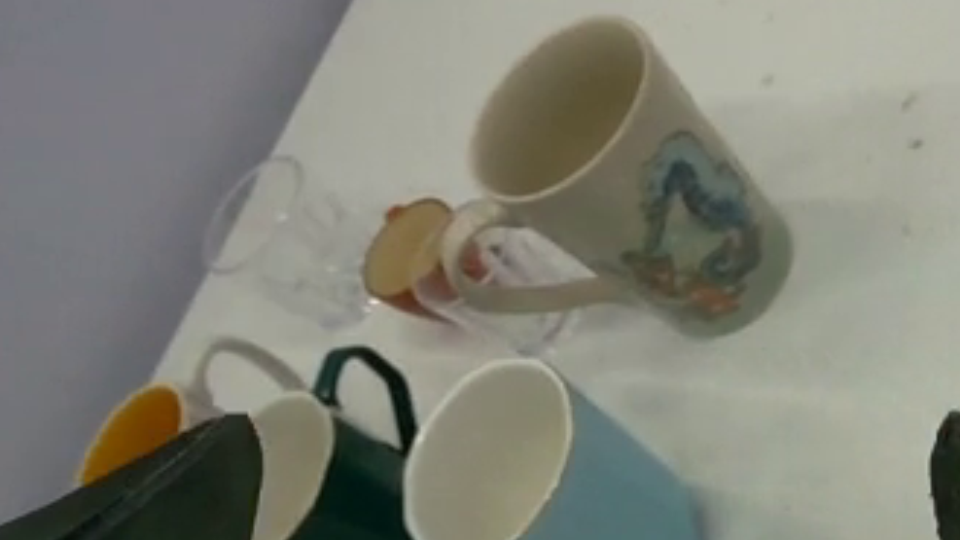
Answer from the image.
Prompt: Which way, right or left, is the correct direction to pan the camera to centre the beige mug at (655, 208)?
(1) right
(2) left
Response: (1) right

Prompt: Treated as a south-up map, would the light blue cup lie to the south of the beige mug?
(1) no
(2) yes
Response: (1) no

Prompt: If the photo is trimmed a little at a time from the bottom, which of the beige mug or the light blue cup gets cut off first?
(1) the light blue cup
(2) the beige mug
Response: (1) the light blue cup

